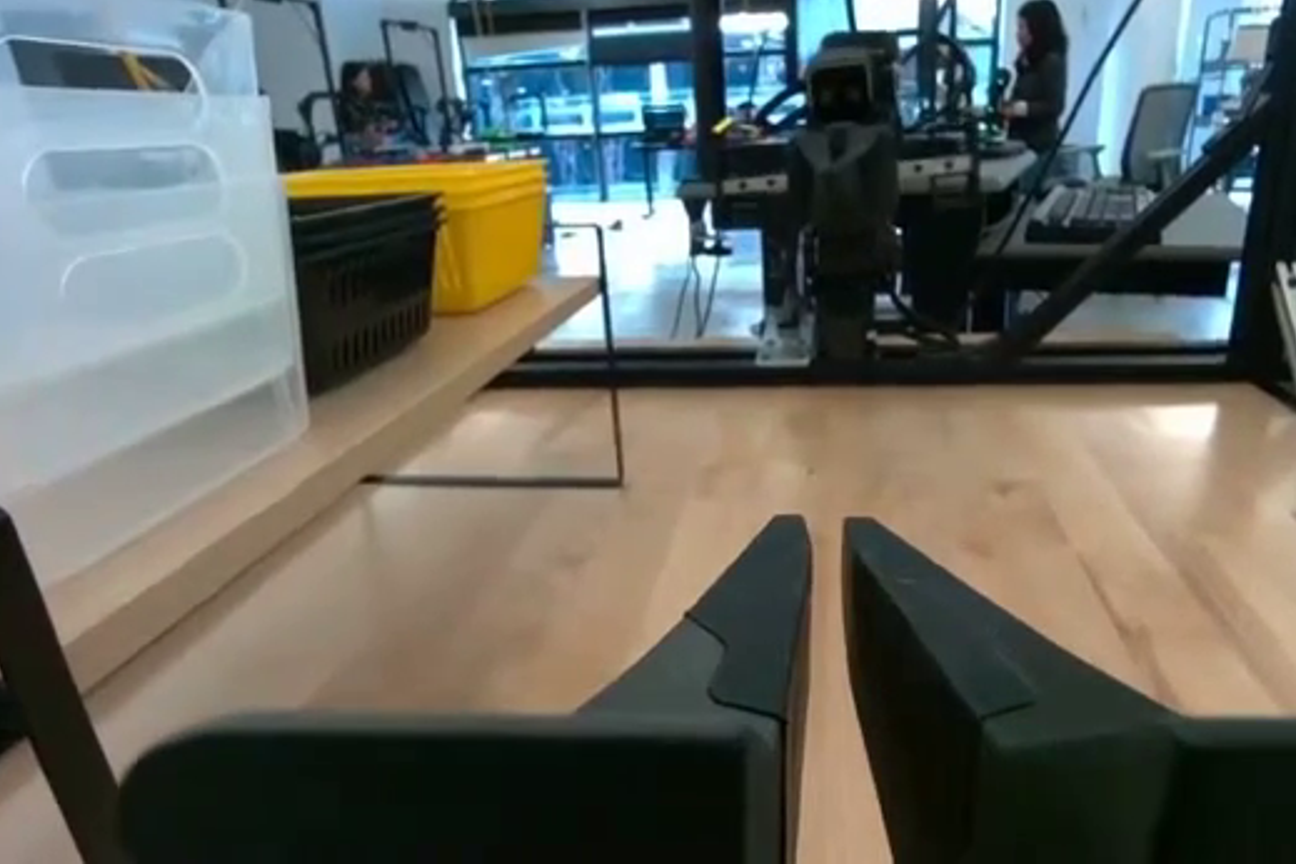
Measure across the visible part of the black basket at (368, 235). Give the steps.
True size: about 7.1 cm
Opposite edges: (362, 197), (377, 366)
Apparent size = sqrt((377 - 362)^2 + (366 - 197)^2) = 170 px
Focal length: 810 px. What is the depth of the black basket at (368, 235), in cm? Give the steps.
Depth = focal length * true size / apparent size = 810 * 7.1 / 170 = 33.8 cm
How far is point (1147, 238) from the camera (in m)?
0.703
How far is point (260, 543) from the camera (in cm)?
21.8
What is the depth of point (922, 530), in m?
0.489
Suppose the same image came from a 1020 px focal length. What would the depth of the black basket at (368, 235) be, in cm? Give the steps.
Depth = focal length * true size / apparent size = 1020 * 7.1 / 170 = 42.6 cm
